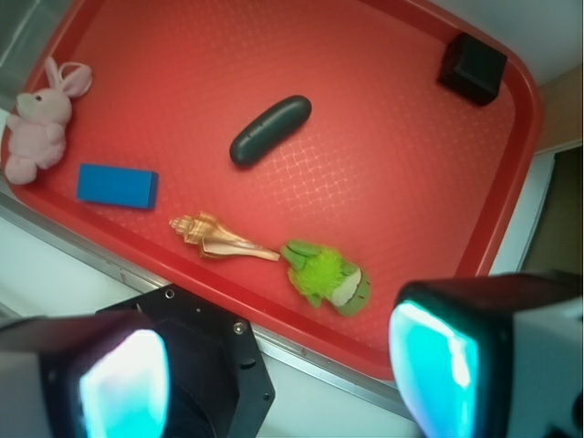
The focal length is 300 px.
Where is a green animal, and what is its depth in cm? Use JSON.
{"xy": [328, 275], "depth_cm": 20.2}
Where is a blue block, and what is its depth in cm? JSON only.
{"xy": [117, 185], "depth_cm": 22.6}
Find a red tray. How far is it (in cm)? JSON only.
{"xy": [511, 182], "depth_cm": 23.3}
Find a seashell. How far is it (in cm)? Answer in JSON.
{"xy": [220, 237], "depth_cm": 21.4}
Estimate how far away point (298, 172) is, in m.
0.24
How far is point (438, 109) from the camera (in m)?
0.25
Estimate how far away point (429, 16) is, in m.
0.23
